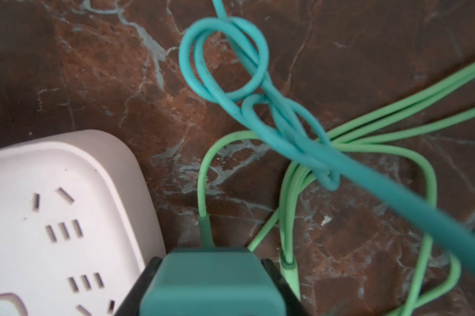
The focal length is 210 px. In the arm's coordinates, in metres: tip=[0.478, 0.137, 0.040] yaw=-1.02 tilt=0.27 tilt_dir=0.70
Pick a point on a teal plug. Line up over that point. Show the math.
Teal plug: pixel (210, 289)
Spot straight below the gripper: (208, 230)
Gap right in the picture ≈ 0.003 m
Gap up in the picture ≈ 0.020 m, ignoring height (the point only appears below the landing spot because of the viewpoint)
Picture right, in the arm's axes = (cos(yaw), sin(yaw)) = (cos(-1.02), sin(-1.02)) = (0.523, -0.852)
Picture up, in the arm's axes = (-sin(yaw), cos(yaw)) = (0.852, 0.523)
Move = gap right × picture right + gap up × picture up = 0.003 × (0.523, -0.852) + 0.020 × (0.852, 0.523) = (0.019, 0.008) m
Target = tip + move = (0.478, 0.137) + (0.019, 0.008) = (0.497, 0.145) m
Length of the move = √(0.019² + 0.008²) = 0.021 m
Lined up before moving (within 0.02 m)? 0.021 ≥ 0.02, so no
